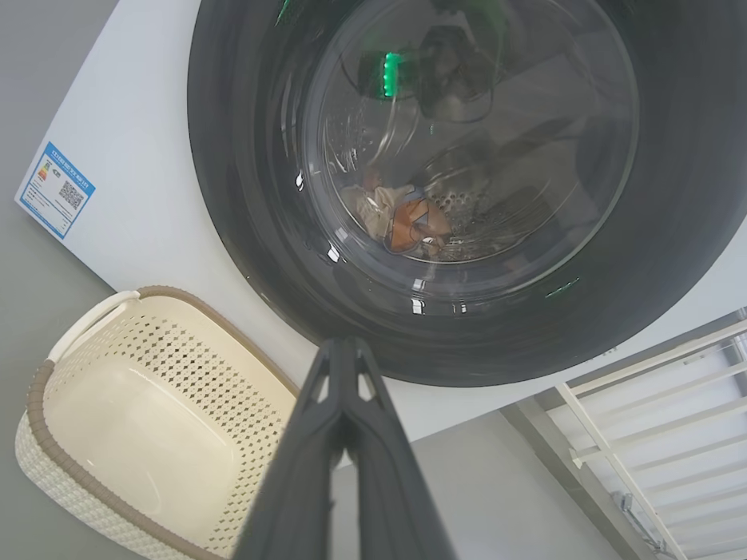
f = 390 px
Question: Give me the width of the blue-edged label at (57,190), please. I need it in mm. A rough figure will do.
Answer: 67 mm.

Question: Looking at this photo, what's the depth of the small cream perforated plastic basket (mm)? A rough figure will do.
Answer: 513 mm.

